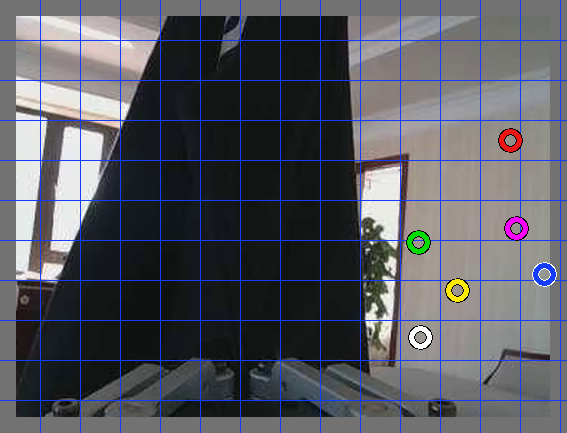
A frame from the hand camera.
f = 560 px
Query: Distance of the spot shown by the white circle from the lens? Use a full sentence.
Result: The distance between the lens and the spot shown by the white circle is 416cm.
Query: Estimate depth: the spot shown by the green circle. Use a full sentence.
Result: From the viewpoint of this photo, the spot shown by the green circle is 429cm away.
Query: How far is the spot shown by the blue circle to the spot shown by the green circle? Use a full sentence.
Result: Measured in 3D, the distance from the spot shown by the blue circle to the spot shown by the green circle is 95cm.
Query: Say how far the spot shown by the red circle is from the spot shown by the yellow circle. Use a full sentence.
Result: A straight line from the spot shown by the red circle to the spot shown by the yellow circle would be 104cm long.
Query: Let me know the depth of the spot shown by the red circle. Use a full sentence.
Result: The depth at the spot shown by the red circle is 380cm.
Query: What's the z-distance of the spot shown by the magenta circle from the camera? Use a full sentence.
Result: From the lens, the spot shown by the magenta circle is about 367cm away.
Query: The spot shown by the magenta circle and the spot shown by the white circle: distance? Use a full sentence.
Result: distance from the spot shown by the magenta circle to the spot shown by the white circle is roughly 104cm
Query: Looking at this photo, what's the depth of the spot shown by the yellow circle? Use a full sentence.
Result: The depth at the spot shown by the yellow circle is 396cm.
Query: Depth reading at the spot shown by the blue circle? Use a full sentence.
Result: The spot shown by the blue circle is at a depth of 352cm.
